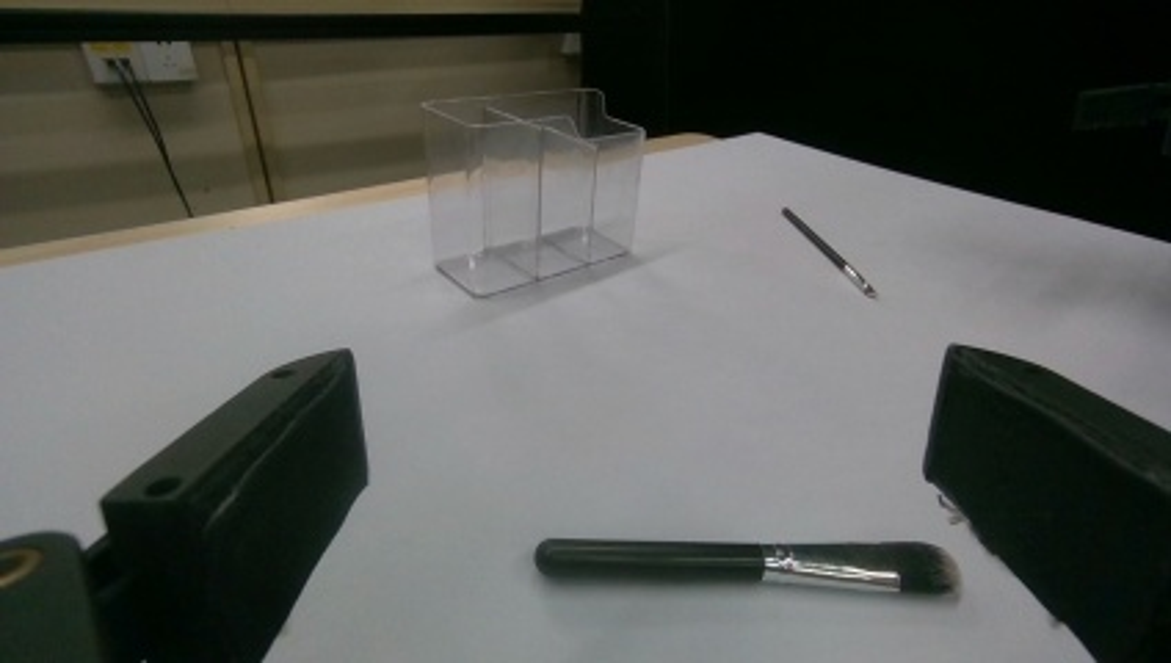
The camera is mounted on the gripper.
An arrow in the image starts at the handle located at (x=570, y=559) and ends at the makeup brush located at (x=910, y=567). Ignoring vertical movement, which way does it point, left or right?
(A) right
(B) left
A
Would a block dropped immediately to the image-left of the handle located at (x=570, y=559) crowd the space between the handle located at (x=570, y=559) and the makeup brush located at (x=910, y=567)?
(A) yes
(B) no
B
